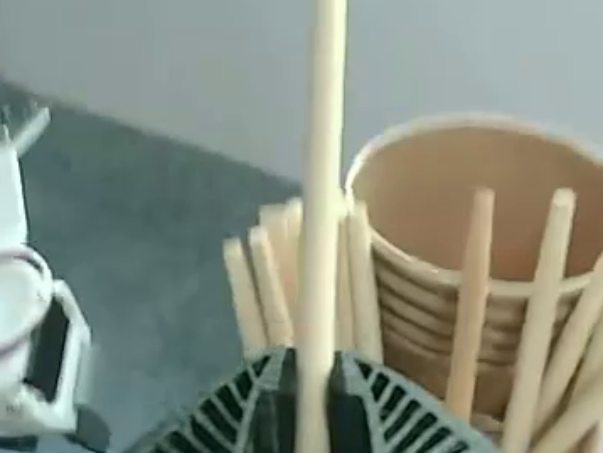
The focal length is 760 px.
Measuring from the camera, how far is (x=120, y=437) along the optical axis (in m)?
0.335

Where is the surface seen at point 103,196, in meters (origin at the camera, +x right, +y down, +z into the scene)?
(-0.126, -0.020, 0.503)

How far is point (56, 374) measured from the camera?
25.9 cm

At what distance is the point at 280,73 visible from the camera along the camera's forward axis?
0.534 meters

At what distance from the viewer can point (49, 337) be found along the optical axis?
261 mm

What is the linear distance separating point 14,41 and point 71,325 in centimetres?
47.4

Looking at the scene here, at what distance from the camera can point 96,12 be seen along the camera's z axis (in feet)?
1.998

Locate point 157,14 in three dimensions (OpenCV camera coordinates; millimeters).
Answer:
(-106, -158, 576)

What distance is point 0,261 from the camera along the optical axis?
10.18 inches

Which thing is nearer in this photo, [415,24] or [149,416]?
[149,416]

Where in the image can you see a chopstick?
(329, 64)

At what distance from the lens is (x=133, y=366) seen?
1.216 ft

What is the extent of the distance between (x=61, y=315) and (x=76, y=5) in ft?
1.362

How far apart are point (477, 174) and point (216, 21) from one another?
374mm

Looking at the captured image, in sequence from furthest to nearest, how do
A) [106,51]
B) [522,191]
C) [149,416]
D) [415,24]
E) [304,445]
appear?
[106,51] → [415,24] → [149,416] → [522,191] → [304,445]

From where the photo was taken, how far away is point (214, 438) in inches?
3.94

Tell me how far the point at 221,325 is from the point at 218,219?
105mm

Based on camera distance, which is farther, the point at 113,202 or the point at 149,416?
the point at 113,202
